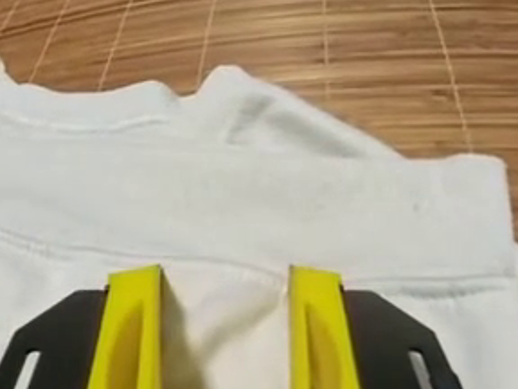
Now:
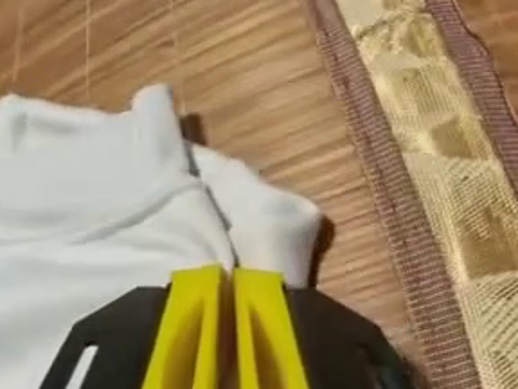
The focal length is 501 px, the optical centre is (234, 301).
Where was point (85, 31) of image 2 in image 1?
[322, 29]
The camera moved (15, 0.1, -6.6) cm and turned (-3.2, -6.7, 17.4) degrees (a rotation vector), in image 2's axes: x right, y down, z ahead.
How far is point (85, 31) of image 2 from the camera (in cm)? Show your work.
Same point in image 1: (322, 29)
Lens distortion: too large to triangulate
Depth ≈ 35.1 cm
